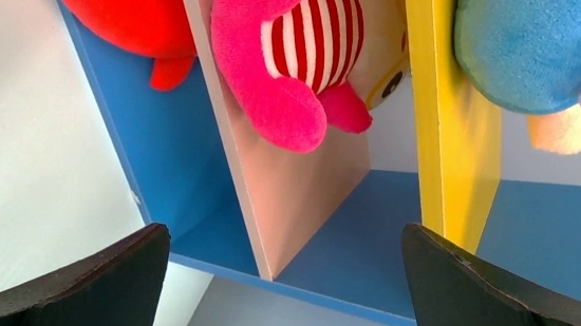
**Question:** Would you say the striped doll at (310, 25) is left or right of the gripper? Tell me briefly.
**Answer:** Should be right.

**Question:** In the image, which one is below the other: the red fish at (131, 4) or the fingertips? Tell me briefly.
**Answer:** The fingertips appear below the red fish at (131, 4) in the image.

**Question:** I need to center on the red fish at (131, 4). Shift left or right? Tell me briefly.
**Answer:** Left for the red fish at (131, 4).

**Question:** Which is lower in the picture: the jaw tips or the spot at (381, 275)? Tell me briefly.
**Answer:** In the picture, the spot at (381, 275) appears lower than the jaw tips.

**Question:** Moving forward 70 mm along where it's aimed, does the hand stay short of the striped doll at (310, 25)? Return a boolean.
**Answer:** True

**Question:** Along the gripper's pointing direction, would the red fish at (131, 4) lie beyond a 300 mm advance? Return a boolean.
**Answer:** False

